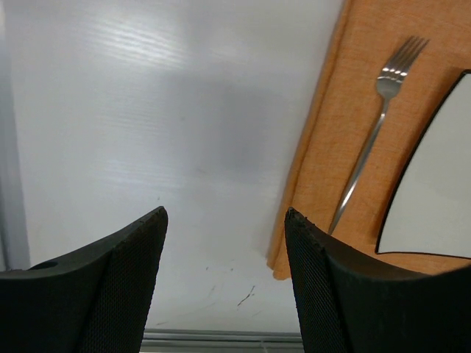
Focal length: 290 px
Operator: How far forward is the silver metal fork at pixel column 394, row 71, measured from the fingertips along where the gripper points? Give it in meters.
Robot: 0.173 m or so.
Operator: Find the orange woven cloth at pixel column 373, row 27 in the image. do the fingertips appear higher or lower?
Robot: The fingertips are lower in the image.
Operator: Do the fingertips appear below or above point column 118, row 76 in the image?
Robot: In the image, the fingertips are below point column 118, row 76.
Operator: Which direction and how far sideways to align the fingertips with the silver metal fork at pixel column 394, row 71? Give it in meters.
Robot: Looks like 0.157 m right.
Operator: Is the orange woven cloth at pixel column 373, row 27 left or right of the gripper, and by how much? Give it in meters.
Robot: Maybe 0.124 m right.
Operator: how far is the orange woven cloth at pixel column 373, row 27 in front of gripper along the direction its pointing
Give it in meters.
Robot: Close to 0.178 m.
